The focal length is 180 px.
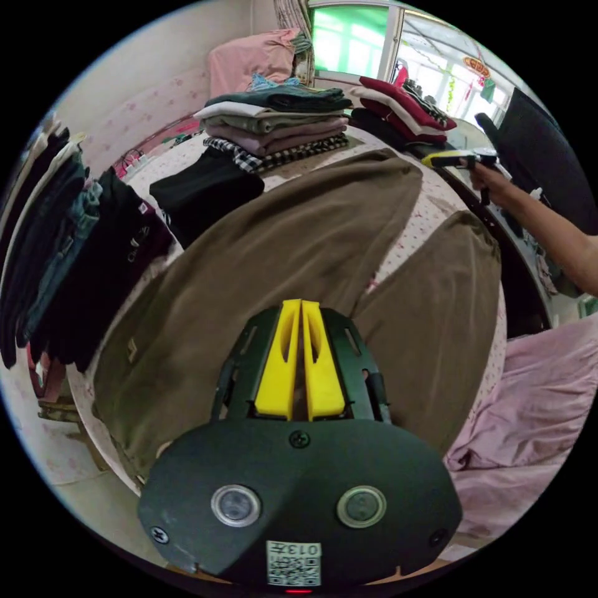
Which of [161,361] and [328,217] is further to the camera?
[328,217]

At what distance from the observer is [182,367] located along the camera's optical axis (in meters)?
0.242

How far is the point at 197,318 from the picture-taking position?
274mm

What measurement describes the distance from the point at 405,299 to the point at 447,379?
182 millimetres

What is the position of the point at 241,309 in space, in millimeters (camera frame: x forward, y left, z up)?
(280, 100, -9)

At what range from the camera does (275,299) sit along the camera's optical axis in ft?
0.918

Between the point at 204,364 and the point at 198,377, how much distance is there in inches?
0.98

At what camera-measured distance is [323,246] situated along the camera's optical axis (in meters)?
0.312

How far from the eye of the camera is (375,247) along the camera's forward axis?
1.055 ft

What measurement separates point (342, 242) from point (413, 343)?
0.738 ft

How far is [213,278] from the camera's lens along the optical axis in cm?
29.9

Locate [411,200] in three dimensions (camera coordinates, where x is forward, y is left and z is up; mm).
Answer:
(387, -311, 291)

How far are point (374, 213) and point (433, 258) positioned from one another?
169 millimetres

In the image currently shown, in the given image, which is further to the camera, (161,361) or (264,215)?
(264,215)

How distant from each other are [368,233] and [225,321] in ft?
1.053

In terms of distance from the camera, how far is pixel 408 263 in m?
0.315

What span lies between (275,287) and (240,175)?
0.902ft

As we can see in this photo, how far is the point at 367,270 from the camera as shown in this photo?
30.3 centimetres

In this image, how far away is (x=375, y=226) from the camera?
33.8 cm

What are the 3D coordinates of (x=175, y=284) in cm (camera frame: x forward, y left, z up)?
(29.0, 24.6, 3.8)
